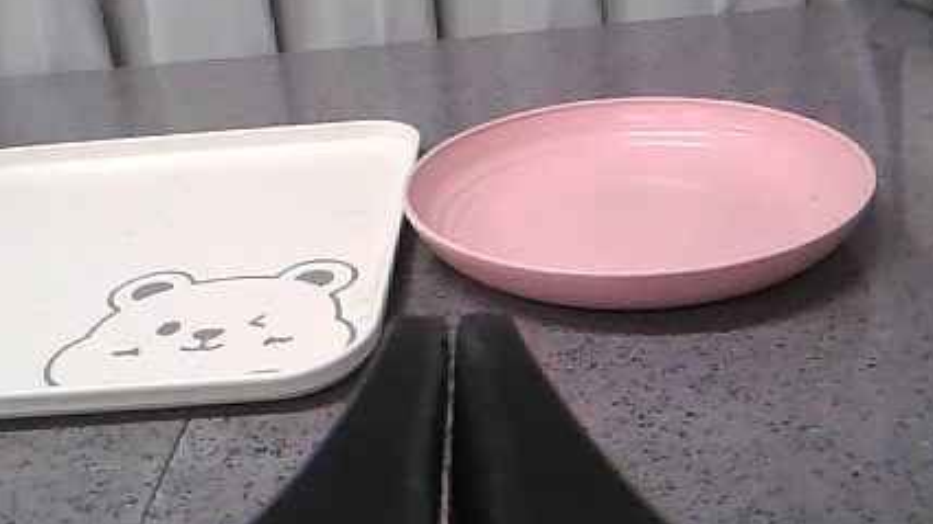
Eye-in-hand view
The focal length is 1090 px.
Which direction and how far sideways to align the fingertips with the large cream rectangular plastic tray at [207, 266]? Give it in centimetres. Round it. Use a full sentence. Taken left-right from the claw, the large cream rectangular plastic tray at [207, 266] is located 10 cm to the left.
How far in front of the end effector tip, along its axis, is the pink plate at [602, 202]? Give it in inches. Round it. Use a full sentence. The axial distance from the jaws to the pink plate at [602, 202] is 14 in.
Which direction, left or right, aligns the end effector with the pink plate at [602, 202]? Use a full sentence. Relative to the end effector, the pink plate at [602, 202] falls on the right.
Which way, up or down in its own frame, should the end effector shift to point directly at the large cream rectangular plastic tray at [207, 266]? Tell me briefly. Move the gripper down.
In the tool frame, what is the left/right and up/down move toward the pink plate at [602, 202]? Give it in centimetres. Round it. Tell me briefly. Move 7 cm to the right and 14 cm down.
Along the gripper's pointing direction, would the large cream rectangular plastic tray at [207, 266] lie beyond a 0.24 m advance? Yes
